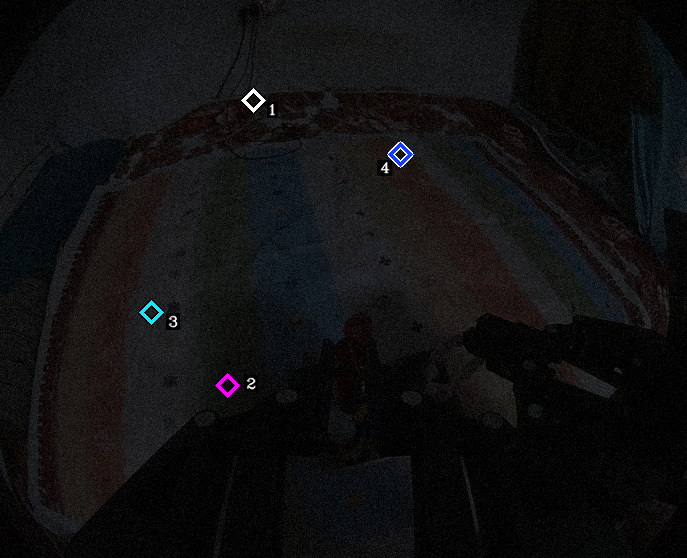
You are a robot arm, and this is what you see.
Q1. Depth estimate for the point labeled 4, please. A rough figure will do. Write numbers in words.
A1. Sixty-three centimetres

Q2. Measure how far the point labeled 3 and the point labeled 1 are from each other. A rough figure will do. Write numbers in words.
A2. Eighty centimetres

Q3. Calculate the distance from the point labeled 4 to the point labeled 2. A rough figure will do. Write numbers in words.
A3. Sixty-five centimetres

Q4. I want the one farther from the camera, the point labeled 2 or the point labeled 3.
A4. The point labeled 3

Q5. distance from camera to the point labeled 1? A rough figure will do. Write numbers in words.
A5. Seventy-two centimetres

